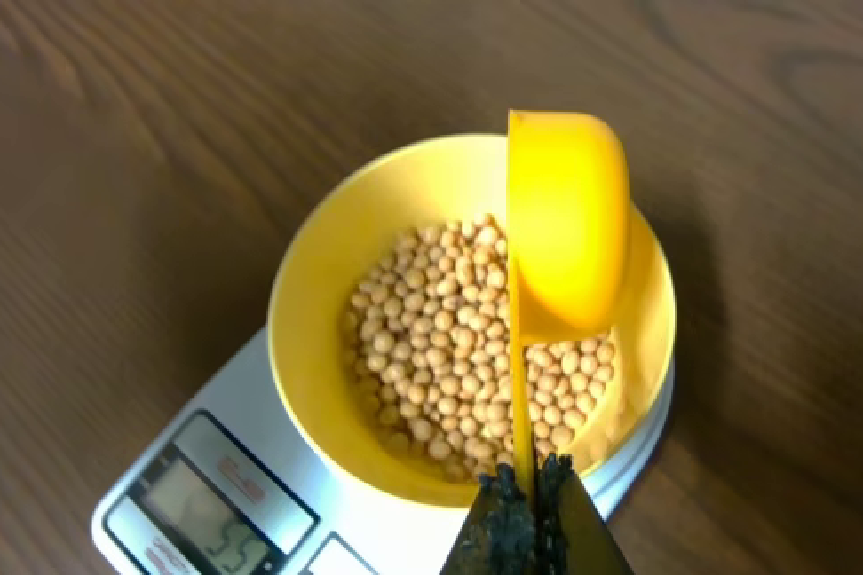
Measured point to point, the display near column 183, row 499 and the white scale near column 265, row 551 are 38 mm apart.
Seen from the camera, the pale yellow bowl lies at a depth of 199 mm.
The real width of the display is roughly 18 mm.
